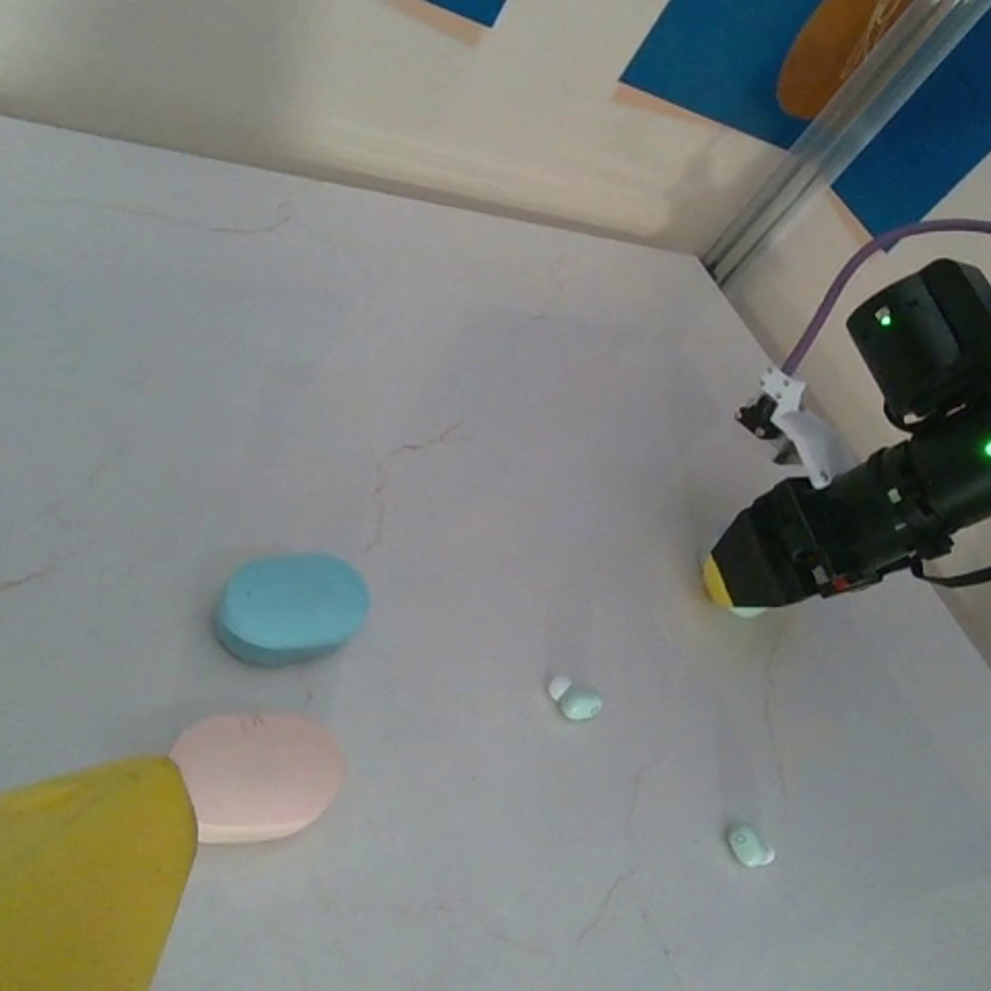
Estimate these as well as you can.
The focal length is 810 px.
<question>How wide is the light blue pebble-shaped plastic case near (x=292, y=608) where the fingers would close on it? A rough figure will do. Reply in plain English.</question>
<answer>Edge to edge, the light blue pebble-shaped plastic case near (x=292, y=608) spans 59mm.</answer>
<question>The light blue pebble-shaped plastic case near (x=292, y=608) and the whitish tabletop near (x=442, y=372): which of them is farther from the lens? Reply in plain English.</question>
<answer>Checking the light blue pebble-shaped plastic case near (x=292, y=608) against the whitish tabletop near (x=442, y=372), the farther from the camera turns out to be the whitish tabletop.</answer>
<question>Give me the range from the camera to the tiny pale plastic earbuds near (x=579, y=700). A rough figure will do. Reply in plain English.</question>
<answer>The camera sees the tiny pale plastic earbuds near (x=579, y=700) at a depth of 392mm.</answer>
